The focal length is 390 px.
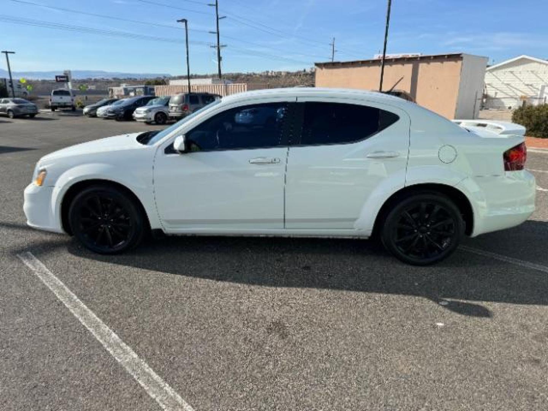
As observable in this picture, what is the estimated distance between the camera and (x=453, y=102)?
21453 mm

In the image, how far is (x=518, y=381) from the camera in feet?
7.64

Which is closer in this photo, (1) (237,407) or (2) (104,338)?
(1) (237,407)

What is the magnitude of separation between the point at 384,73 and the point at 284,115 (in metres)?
23.3

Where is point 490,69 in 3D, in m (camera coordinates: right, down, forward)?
(22.16, -13.98, 39.94)

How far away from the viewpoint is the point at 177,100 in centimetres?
2078

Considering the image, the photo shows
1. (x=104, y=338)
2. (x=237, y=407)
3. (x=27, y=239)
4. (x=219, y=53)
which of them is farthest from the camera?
(x=219, y=53)

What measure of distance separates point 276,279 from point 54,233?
2811 mm

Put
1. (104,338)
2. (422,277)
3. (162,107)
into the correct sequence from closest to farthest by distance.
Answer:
(104,338), (422,277), (162,107)

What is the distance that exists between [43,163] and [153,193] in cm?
124

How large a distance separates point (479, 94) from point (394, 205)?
906 inches

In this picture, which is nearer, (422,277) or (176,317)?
(176,317)

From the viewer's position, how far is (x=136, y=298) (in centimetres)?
326

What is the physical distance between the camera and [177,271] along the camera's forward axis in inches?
146

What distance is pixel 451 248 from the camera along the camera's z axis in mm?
3773

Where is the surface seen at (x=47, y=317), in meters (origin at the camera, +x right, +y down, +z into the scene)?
(-1.72, 0.85, 2.96)

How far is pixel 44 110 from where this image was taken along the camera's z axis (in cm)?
3741

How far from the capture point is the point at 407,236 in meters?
3.80

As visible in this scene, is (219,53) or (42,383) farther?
(219,53)

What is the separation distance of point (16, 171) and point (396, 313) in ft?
28.7

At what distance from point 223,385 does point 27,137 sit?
55.4ft

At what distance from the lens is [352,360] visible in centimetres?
251

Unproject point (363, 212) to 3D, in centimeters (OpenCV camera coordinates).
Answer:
(85, 7, 371)
